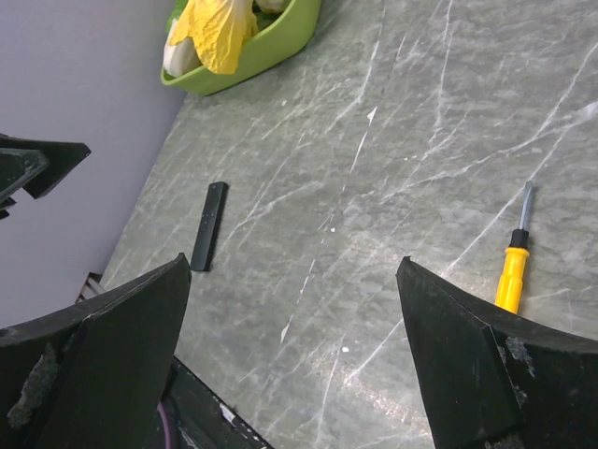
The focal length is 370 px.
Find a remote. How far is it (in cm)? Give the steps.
Location: (204, 248)
Edge pixels: (199, 271), (220, 181)
Apparent size = sqrt((220 - 199)^2 + (271 - 181)^2) = 92 px
Actual size: about 15.1 cm
Depth = focal length * actual size / apparent size = 370 * 15.1 / 92 = 60.7 cm
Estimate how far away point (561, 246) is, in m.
0.312
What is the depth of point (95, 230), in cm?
77.7
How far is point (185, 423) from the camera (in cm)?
49.1
